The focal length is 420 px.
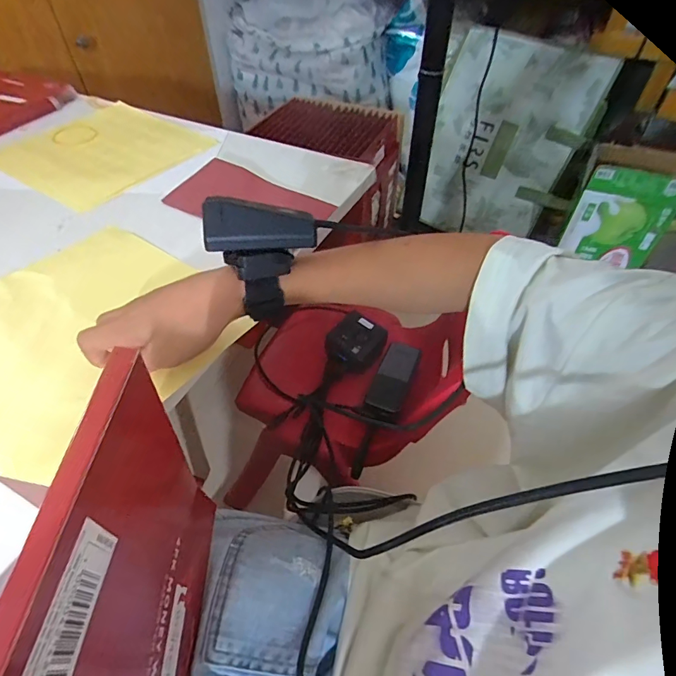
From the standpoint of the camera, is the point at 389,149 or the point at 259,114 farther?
the point at 259,114

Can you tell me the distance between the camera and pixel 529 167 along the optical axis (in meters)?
1.09

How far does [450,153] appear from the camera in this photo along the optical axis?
1164mm

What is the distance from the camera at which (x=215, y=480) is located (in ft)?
2.65

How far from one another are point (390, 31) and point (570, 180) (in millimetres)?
643

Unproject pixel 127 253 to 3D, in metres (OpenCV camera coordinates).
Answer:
(-0.209, -0.084, 0.422)

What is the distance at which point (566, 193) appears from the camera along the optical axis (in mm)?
1119

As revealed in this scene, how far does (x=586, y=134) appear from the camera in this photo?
1.03 meters

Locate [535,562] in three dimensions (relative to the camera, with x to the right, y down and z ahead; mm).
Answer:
(99, 112, 212)

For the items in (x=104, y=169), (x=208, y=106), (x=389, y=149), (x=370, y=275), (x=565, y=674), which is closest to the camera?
(x=565, y=674)

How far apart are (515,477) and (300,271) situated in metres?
0.22

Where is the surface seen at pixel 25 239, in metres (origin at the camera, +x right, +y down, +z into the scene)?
(-0.321, -0.102, 0.437)

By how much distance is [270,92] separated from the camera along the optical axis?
132.0 centimetres

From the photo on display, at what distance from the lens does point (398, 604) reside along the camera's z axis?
0.32 m

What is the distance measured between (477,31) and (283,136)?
2.001ft

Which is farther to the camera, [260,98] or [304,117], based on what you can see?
[260,98]

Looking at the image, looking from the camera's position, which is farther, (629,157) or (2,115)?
(629,157)

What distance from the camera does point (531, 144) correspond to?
1.06 m

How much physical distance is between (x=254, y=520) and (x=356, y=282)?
26.0 centimetres

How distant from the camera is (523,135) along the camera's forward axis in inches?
41.69

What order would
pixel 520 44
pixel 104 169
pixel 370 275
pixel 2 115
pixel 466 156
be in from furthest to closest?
pixel 466 156, pixel 520 44, pixel 2 115, pixel 104 169, pixel 370 275

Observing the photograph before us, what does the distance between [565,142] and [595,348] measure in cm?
101.2

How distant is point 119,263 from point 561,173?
1087 mm
